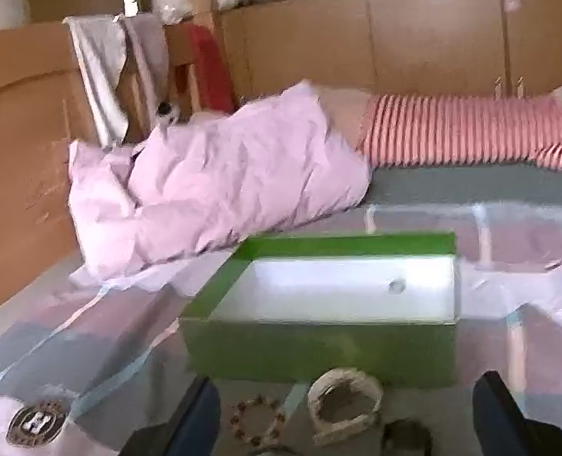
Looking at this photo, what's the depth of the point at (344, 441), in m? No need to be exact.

0.37

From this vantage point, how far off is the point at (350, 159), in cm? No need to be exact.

87

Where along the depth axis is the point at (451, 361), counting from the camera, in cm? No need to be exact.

39

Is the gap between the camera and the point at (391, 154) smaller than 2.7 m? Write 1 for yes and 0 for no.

1

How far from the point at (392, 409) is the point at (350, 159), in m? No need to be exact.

0.56

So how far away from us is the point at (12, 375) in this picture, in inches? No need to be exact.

21

